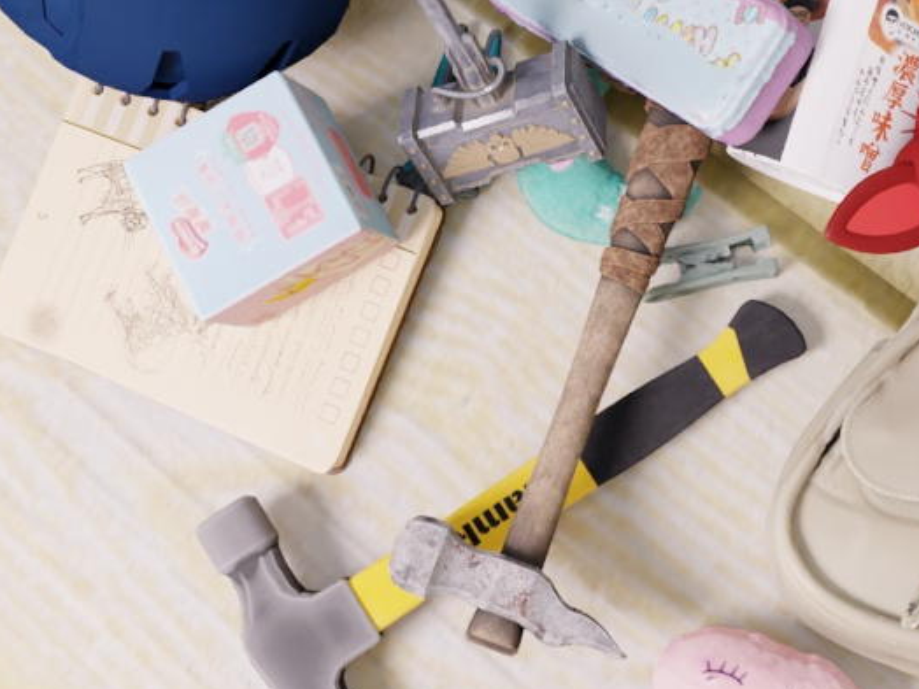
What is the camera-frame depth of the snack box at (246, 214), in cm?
82.1
